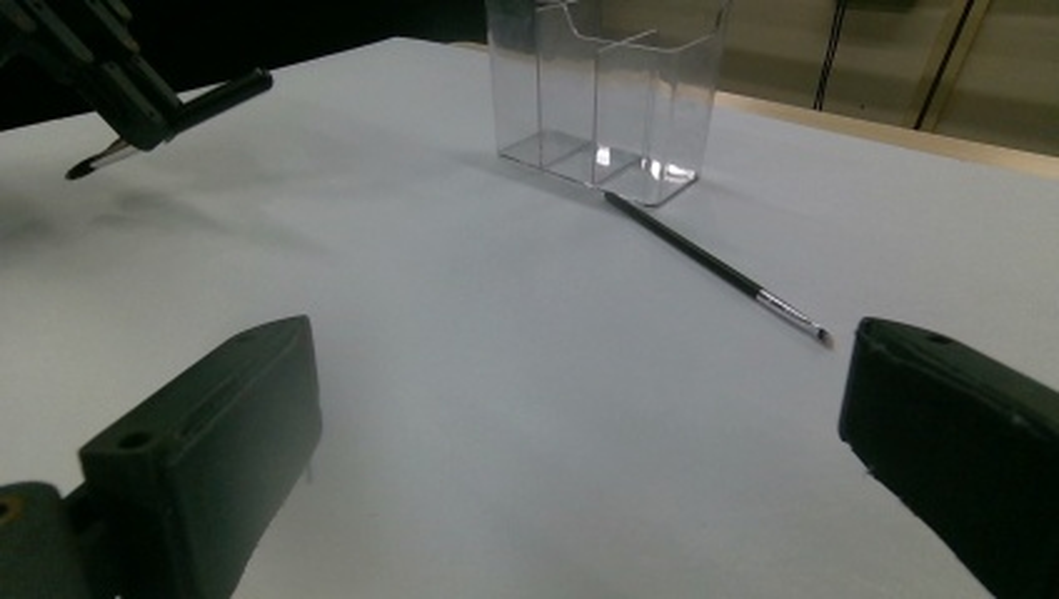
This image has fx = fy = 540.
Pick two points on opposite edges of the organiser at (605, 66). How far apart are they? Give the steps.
Physical span ≈ 13.2 cm
Opposite edges: (495, 102), (713, 102)
Apparent span = 713 − 495 = 218 px
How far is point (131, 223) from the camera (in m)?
0.32
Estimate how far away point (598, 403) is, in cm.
19.7
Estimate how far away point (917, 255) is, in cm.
26.1
